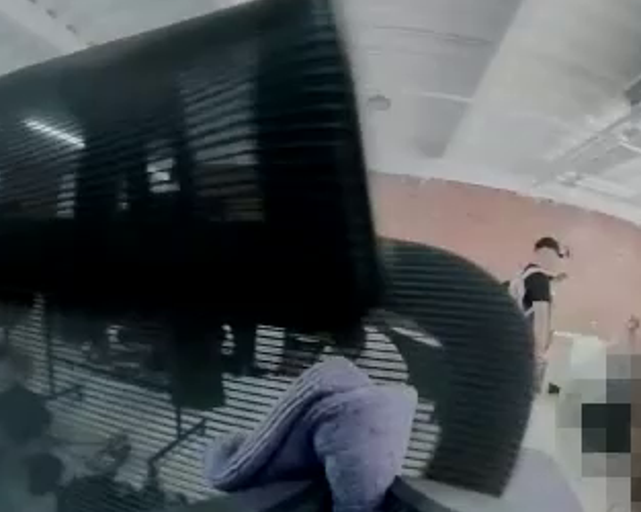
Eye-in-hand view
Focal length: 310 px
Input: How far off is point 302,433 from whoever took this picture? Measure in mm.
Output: 87 millimetres or so.
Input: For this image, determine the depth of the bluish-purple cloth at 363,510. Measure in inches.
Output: Its depth is about 2.9 inches.
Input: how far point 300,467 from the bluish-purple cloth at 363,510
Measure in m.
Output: Approximately 0.025 metres.
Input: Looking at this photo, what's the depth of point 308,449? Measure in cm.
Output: 8.6 centimetres.
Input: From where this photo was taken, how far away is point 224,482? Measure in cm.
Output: Point 224,482 sits about 8.6 centimetres away.
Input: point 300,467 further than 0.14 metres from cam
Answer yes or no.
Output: No.
